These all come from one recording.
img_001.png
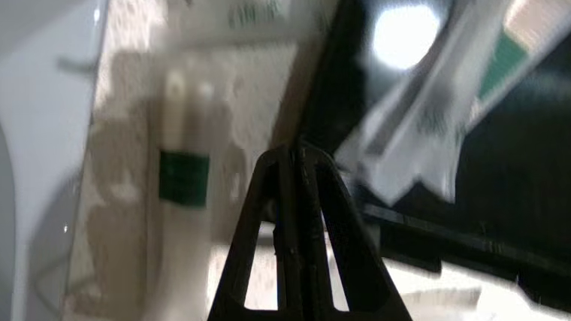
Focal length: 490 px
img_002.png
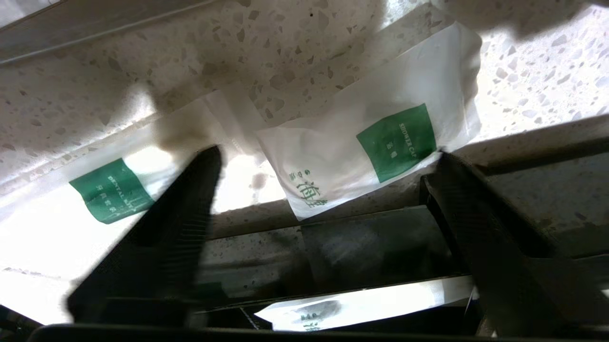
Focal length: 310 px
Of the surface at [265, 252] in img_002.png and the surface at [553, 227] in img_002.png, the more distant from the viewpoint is the surface at [265, 252] in img_002.png.
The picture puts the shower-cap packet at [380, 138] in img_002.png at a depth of 12 cm.
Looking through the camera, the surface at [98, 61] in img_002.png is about 11 cm away.
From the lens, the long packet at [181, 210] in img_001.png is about 26 cm away.
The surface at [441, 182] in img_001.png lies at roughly 26 cm from the camera.
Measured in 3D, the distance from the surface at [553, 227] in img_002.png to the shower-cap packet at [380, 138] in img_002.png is 8 cm.
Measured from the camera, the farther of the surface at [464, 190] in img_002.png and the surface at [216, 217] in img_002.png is the surface at [216, 217] in img_002.png.
